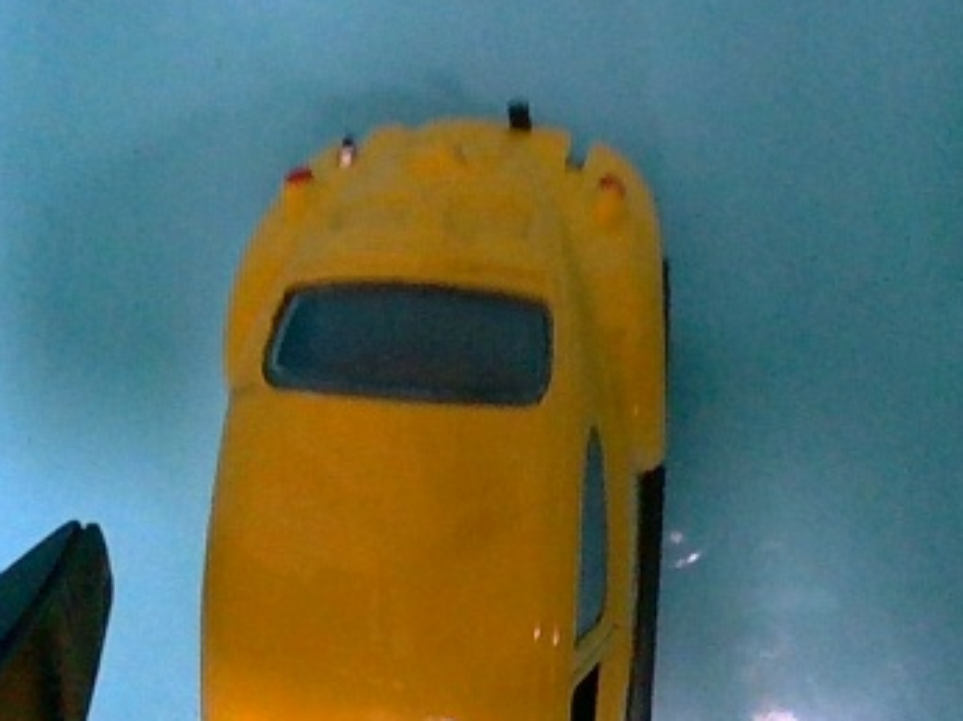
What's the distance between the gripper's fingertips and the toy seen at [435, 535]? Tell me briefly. The Euclidean distance from the gripper fingertips to the toy seen at [435, 535] is 0.5 inches.
